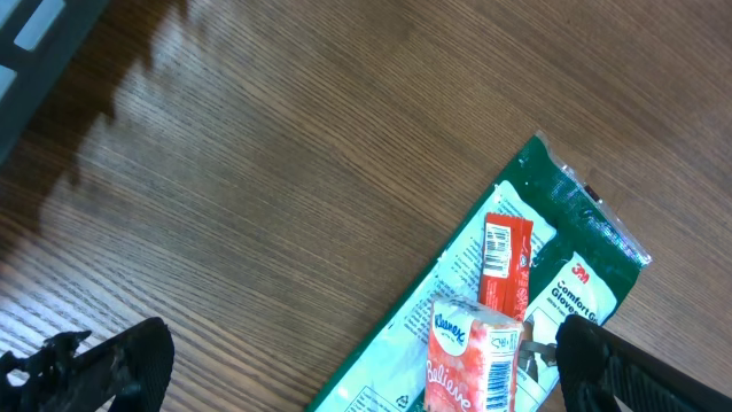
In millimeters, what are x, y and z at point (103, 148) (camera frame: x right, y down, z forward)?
(-147, -32, 207)

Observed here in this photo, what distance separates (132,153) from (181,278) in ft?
0.252

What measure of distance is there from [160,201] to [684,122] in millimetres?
382

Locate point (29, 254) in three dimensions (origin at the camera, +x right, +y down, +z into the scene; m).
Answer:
(-0.184, 0.026, 0.202)

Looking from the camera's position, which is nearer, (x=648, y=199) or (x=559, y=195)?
(x=559, y=195)

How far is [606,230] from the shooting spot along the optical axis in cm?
26.8

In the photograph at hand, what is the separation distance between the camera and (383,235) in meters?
0.240

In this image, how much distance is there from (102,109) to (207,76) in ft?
0.195

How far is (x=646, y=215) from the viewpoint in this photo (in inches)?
11.15

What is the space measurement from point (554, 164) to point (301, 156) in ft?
0.581

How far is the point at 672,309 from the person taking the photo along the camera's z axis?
0.290 m

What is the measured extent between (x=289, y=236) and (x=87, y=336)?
125 mm

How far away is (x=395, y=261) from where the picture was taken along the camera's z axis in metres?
0.242

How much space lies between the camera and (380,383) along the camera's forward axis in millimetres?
230

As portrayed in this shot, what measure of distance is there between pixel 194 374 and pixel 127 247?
0.277ft

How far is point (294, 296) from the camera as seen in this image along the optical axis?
0.230 metres

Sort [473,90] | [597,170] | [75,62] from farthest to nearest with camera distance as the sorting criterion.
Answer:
[597,170], [473,90], [75,62]

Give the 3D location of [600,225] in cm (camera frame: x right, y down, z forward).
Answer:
(16.9, 1.4, 26.6)

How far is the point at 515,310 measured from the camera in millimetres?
229

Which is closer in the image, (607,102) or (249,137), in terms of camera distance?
(249,137)

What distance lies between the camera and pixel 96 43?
8.08 inches

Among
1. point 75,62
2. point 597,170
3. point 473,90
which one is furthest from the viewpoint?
point 597,170

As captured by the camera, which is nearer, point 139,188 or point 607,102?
point 139,188
